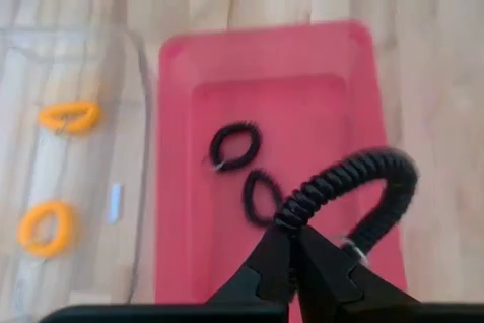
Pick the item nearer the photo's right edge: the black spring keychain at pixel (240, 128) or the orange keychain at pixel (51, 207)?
the black spring keychain
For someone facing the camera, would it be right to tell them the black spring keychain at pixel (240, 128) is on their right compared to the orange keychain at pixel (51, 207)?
no
